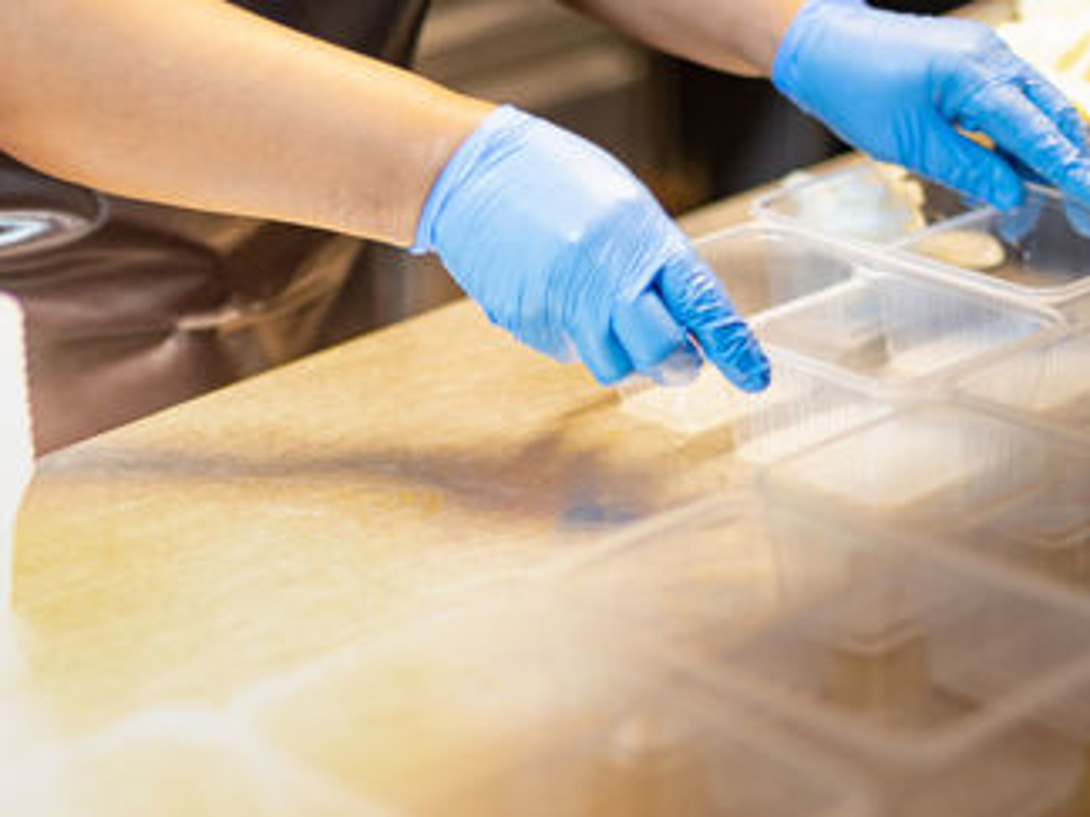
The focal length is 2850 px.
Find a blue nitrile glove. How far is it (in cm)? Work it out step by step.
Location: (580, 257)
Edge pixels: (449, 163), (765, 384)
Span in pixels = √((765 − 449)² + (384 − 163)²) = 386 px
Actual span ≈ 14.4 cm
Distance from the camera = focal length × actual span / span in pixels = 2850 × 14.4 / 386 = 106.3 cm
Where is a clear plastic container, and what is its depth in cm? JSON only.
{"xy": [1081, 542], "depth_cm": 96.7}
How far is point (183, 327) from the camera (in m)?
1.319
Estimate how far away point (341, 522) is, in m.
1.055
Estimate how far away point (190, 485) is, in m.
1.090
